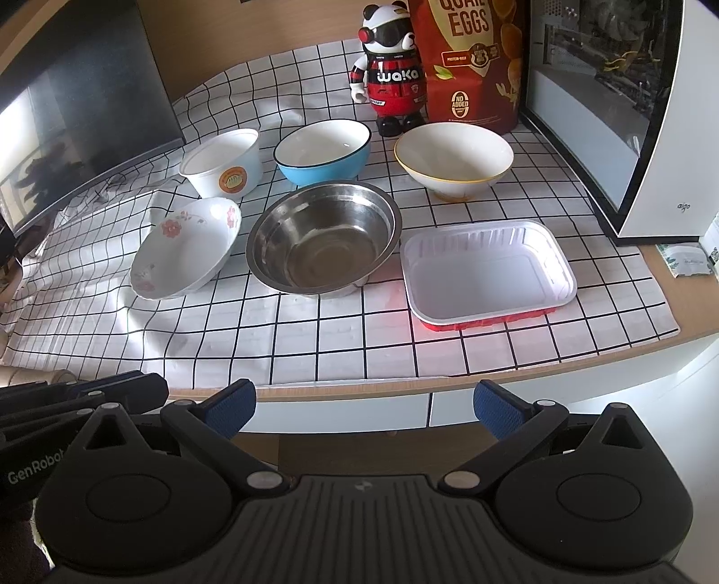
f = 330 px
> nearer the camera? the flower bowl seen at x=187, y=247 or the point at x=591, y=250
The point at x=591, y=250.
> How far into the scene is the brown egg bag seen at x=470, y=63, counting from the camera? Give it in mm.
Around 387 mm.
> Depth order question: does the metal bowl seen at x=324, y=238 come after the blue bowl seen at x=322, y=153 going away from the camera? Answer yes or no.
No.
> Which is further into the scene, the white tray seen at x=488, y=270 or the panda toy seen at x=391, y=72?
The panda toy.
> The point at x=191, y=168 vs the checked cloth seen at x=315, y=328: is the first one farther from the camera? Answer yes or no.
Yes.
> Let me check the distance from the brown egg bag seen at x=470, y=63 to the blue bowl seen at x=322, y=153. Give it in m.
Around 0.274 m.
